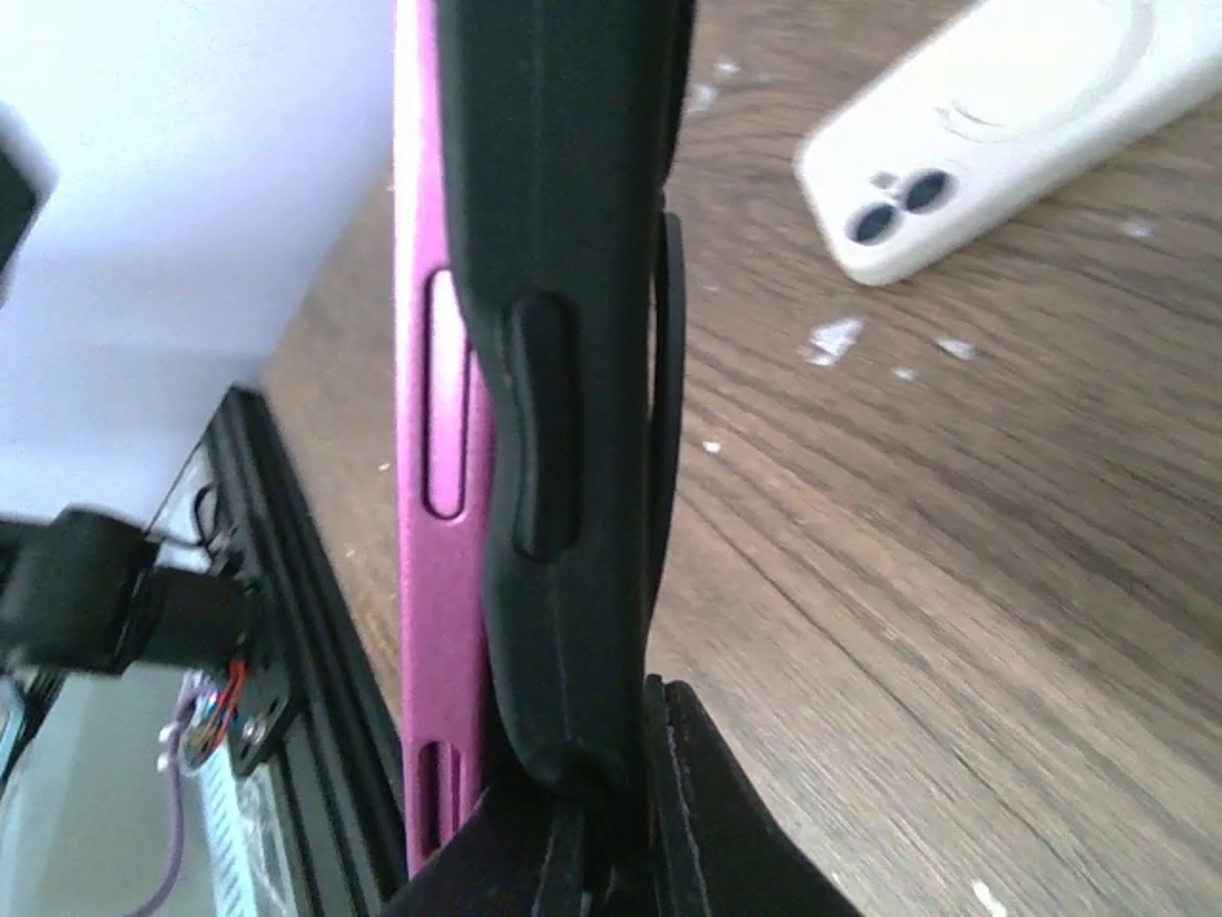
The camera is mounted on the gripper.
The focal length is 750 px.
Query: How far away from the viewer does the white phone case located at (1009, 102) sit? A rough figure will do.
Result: about 23 cm
